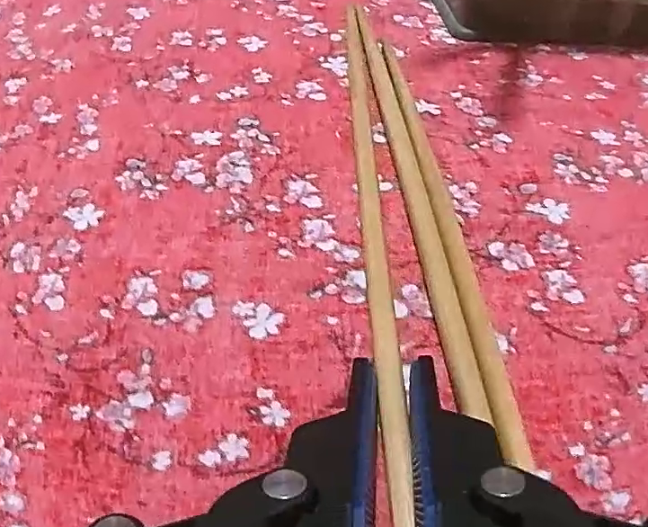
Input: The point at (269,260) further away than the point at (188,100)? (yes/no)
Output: no
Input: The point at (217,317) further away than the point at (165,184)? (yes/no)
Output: no
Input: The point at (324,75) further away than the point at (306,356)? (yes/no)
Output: yes
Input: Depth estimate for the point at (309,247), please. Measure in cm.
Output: Seen from the camera, the point at (309,247) lies at a depth of 15.7 centimeters.
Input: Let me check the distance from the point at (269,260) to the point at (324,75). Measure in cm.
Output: In the real scene, the point at (269,260) and the point at (324,75) are separated by 8.8 centimeters, point to point.
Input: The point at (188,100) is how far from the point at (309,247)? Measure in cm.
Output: From the point at (309,247) to the point at (188,100) it is 8.4 centimeters.
